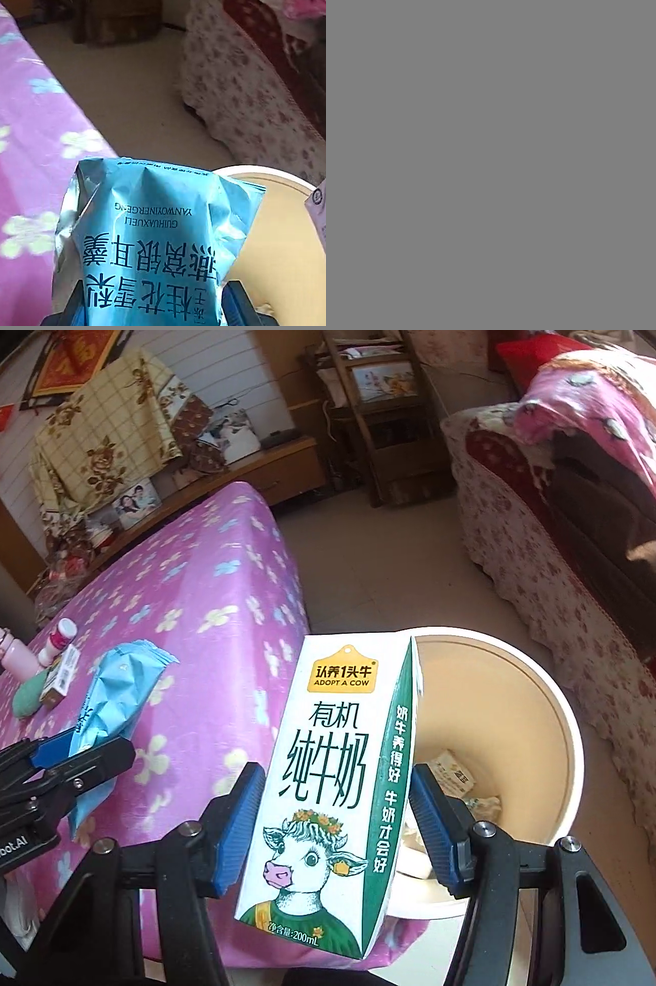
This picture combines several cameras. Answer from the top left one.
the crinkled light-blue foil snack packet @ (157, 290) compared to pixel (30, 110), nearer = crinkled light-blue foil snack packet @ (157, 290)
pixel (190, 286) compared to pixel (68, 112), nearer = pixel (190, 286)
pixel (46, 129) compared to pixel (33, 70), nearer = pixel (46, 129)
pixel (186, 128) camera distance (millimeters) = 996
pixel (118, 88) distance to camera (millimeters) = 1109
